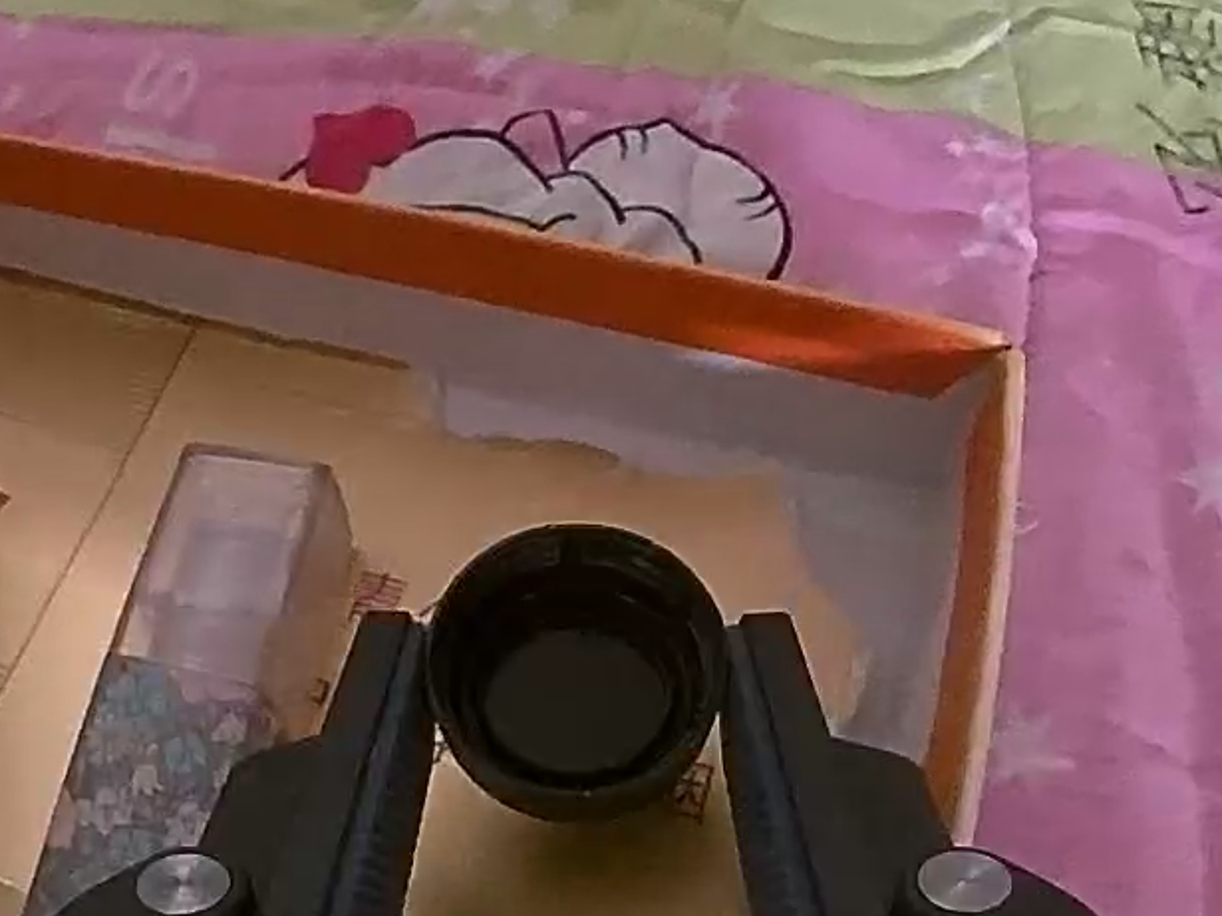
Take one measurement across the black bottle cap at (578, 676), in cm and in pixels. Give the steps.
Real size ≈ 3.0 cm
Edges: (578, 525), (578, 821)
Size in pixels = 821 - 525 = 296 px
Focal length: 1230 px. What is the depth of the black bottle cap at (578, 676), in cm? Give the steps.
Distance = focal length × real size / size in pixels = 1230 × 3.0 / 296 = 12.5 cm
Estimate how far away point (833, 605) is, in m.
0.14
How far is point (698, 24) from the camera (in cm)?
21.6
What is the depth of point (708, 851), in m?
0.13
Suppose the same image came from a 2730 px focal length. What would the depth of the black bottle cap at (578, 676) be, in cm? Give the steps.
Distance = focal length × real size / size in pixels = 2730 × 3.0 / 296 = 27.7 cm
